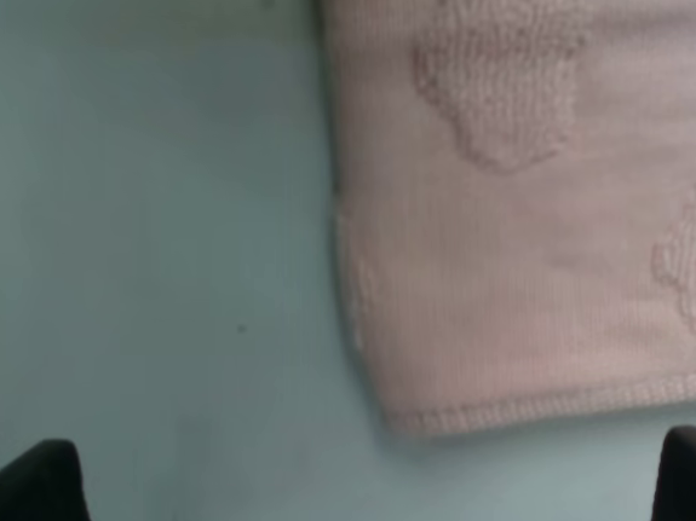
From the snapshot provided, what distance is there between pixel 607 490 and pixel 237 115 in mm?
119

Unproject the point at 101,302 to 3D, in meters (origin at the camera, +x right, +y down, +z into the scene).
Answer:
(-0.055, 0.009, 0.166)

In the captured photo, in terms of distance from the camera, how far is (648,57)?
0.144 metres

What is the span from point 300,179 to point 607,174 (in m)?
0.063

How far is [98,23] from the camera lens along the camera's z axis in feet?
0.490

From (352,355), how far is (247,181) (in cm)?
4.4

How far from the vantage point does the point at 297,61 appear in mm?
149

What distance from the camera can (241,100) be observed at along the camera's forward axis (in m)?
0.152

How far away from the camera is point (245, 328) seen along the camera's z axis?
165 mm

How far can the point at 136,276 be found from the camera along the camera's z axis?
0.535 feet

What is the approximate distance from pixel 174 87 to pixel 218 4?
0.019 m

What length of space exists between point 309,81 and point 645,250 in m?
0.078

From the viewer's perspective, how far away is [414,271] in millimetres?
154

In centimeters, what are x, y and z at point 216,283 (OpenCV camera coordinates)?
(-2.9, 0.5, 16.2)

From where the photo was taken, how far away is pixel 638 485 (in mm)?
172

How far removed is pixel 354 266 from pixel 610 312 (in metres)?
0.055

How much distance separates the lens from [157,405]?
171mm

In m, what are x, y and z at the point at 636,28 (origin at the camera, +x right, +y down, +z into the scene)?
(0.055, -0.045, 0.142)
